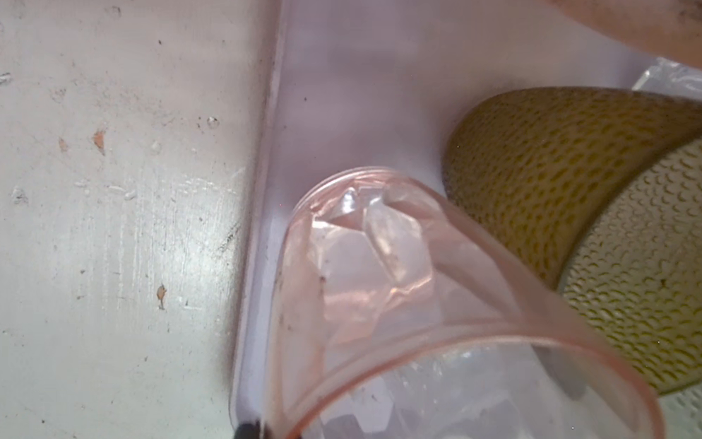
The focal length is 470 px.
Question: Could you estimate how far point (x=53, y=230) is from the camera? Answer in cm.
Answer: 15.4 cm

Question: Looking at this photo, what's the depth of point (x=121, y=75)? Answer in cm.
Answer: 14.0 cm

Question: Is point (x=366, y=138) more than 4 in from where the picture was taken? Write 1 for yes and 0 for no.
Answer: 1

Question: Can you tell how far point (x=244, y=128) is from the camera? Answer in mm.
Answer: 160 mm

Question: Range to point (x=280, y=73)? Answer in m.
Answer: 0.153 m

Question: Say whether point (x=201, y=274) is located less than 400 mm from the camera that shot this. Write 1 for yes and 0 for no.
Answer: 1

